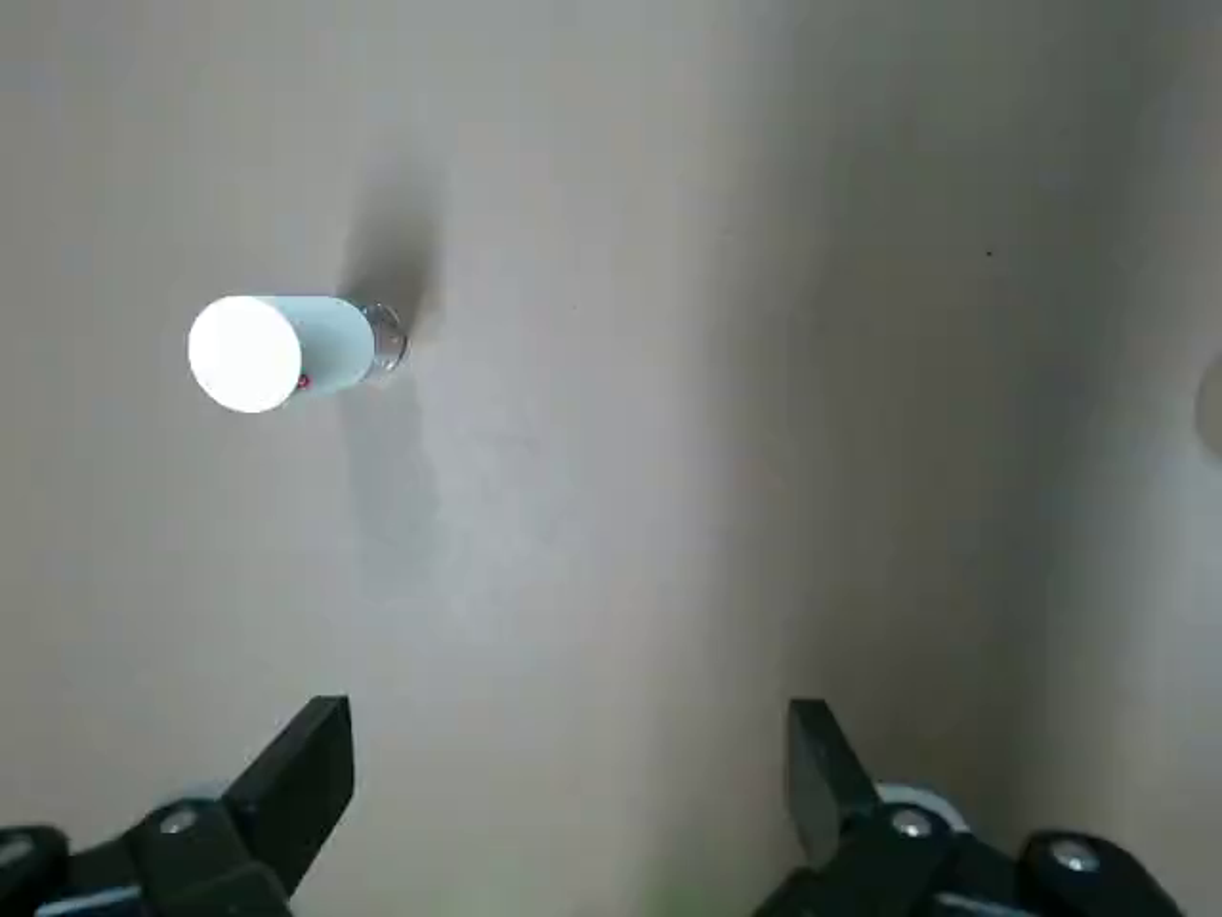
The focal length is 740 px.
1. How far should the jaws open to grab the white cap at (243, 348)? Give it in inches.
2.4
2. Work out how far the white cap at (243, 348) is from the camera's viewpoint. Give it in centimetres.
38.0
